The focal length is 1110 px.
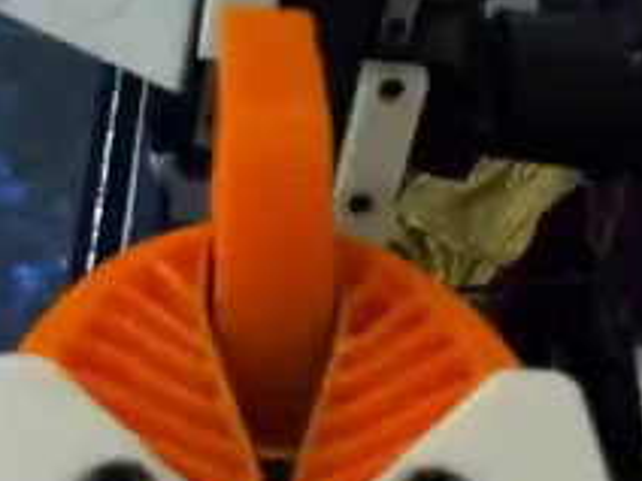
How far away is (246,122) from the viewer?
0.151 meters

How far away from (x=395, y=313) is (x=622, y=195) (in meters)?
0.331

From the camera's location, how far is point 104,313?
149mm

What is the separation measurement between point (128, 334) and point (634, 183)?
34.2 centimetres

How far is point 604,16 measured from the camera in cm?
47.6

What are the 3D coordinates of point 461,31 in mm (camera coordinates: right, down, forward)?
(50, -76, 401)

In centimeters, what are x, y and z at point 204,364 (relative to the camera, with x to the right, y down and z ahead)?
(-1.5, 1.6, 14.3)

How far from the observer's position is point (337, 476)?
5.06 inches

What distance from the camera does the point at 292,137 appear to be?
0.492ft

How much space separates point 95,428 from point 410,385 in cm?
3.9

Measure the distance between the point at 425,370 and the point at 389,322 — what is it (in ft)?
0.036

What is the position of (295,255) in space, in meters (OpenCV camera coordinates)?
(-0.004, 0.002, 0.148)

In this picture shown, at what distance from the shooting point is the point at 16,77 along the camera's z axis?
8.098ft

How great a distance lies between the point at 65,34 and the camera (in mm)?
333

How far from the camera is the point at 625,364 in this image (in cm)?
47.6

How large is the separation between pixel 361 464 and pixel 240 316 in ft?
0.095

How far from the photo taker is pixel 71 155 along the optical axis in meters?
2.431
